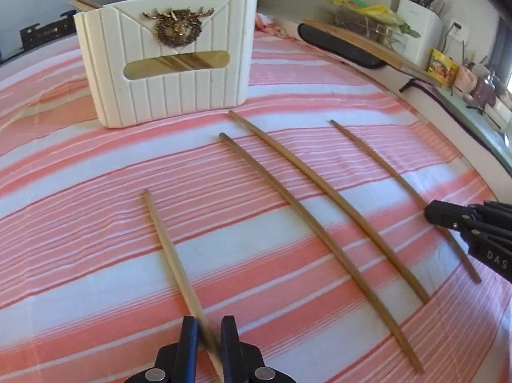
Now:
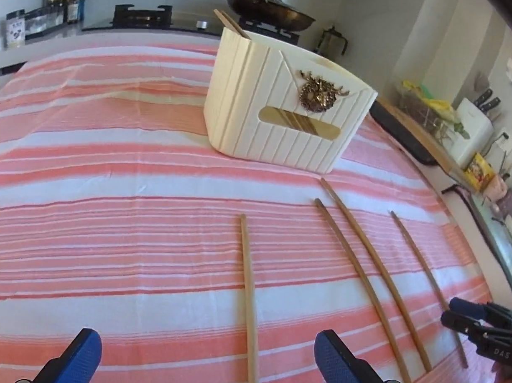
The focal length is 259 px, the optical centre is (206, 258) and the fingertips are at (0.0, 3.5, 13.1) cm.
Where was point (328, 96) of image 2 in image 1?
[190, 23]
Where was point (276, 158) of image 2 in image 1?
[169, 110]
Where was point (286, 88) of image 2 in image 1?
[139, 36]
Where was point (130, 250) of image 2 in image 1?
[21, 258]
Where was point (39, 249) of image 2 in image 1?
out of view
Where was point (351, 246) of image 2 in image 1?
[272, 172]
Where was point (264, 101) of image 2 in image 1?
[122, 59]
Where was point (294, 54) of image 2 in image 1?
[133, 3]
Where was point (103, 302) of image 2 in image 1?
[5, 313]
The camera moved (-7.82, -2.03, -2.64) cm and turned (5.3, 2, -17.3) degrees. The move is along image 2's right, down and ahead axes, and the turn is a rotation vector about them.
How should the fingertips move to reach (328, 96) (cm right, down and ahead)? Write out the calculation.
Match in image 1: (190, 23)
Lens distortion: too large to triangulate
Depth ≈ 18.8 cm
Right of the camera ≈ 11.5 cm
Down from the camera ≈ -15.3 cm
From the fingertips = (right, down, depth) − fingertips = (11.5, -15.3, 18.8) − (0.0, 3.5, 13.1) = (11.5, -18.8, 5.7) cm
Would the fingertips close on that exact spot? no
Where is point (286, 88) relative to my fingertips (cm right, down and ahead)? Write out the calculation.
Match in image 1: (139, 36)
Lens distortion: too large to triangulate
Depth ≈ 18.6 cm
Right of the camera ≈ 7.2 cm
Down from the camera ≈ -15.2 cm
From the fingertips = (right, down, depth) − fingertips = (7.2, -15.2, 18.6) − (0.0, 3.5, 13.1) = (7.2, -18.7, 5.5) cm
Would the fingertips close on that exact spot? no
